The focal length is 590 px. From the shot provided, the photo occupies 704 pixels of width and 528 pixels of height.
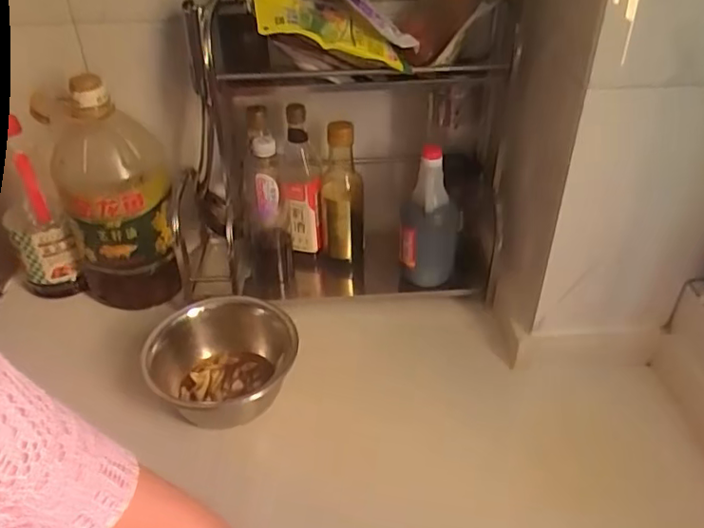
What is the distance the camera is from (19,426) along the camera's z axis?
0.299 meters

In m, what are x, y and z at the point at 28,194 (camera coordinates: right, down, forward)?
(-0.461, -0.099, 0.843)

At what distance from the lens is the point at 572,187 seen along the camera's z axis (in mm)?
708

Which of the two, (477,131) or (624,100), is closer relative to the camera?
(624,100)

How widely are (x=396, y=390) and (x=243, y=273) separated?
0.297 metres

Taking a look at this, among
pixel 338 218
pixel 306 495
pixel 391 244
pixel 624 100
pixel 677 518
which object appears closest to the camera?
pixel 624 100

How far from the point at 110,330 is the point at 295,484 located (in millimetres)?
365

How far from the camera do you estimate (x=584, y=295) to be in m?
0.791

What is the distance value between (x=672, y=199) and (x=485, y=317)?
0.305 m

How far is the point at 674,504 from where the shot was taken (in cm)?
73.3

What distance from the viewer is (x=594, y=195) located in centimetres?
72.1

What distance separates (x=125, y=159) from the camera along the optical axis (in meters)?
0.790

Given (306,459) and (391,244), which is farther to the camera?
(391,244)

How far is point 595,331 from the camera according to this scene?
31.77 inches

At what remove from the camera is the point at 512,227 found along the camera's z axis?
0.839 m

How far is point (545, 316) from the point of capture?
794mm

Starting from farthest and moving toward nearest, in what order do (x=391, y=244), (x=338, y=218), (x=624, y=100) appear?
(x=391, y=244) > (x=338, y=218) > (x=624, y=100)

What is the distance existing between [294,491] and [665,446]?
0.499m

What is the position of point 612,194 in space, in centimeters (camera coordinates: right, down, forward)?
(31.4, -8.4, 71.4)

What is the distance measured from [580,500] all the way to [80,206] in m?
0.774

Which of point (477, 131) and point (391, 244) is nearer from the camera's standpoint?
point (477, 131)

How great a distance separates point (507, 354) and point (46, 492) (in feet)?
2.207

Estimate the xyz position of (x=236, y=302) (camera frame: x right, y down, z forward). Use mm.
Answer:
(-161, 53, 822)
